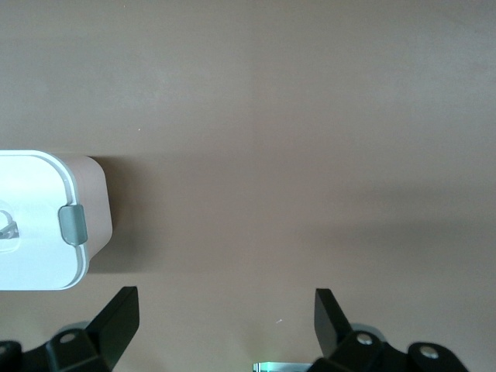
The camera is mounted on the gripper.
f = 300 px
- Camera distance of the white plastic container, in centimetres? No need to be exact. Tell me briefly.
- The camera is 46 cm from the white plastic container.
